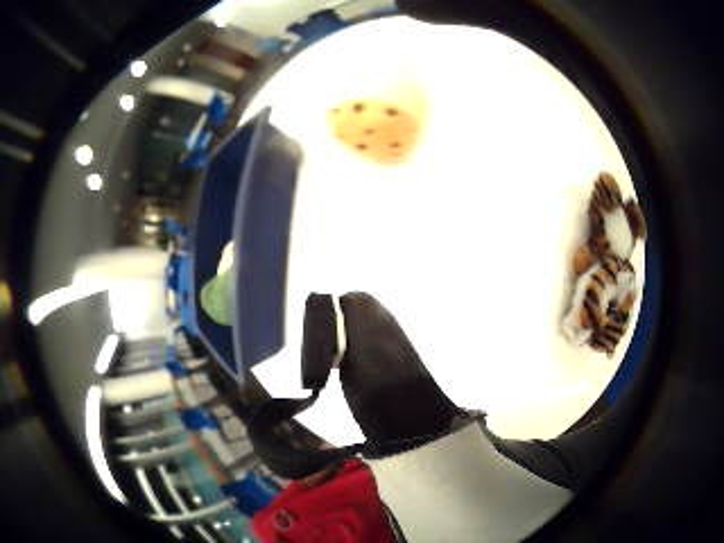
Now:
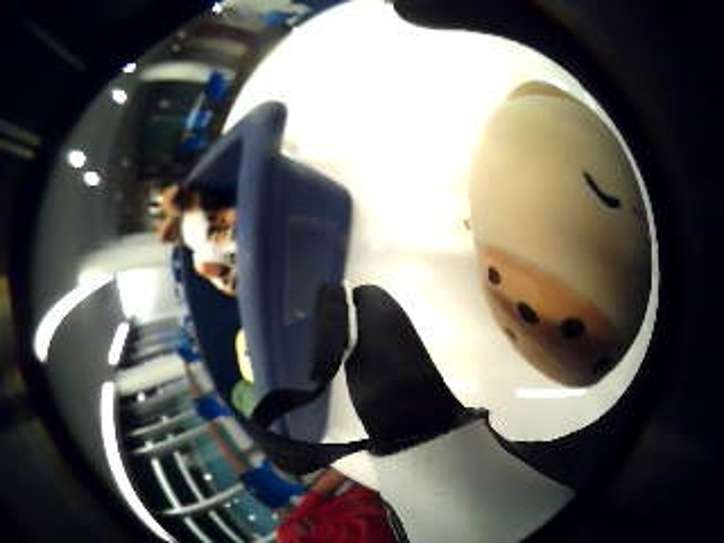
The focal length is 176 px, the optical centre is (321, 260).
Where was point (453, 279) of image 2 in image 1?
[347, 163]
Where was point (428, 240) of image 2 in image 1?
[333, 151]
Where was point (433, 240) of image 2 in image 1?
[335, 151]
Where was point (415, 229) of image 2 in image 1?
[327, 149]
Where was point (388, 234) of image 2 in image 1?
[315, 156]
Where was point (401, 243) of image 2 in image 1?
[321, 158]
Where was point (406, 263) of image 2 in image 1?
[324, 166]
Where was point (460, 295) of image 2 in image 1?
[351, 169]
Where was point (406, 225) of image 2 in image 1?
[323, 149]
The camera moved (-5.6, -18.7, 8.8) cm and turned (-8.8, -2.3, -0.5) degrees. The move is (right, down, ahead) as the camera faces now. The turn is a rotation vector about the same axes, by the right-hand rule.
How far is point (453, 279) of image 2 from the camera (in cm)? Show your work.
In image 1: (347, 163)
Lens distortion: too large to triangulate
Estimated depth ≈ 11.5 cm
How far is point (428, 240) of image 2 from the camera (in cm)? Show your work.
In image 1: (333, 151)
Lens distortion: too large to triangulate
Estimated depth ≈ 12.5 cm
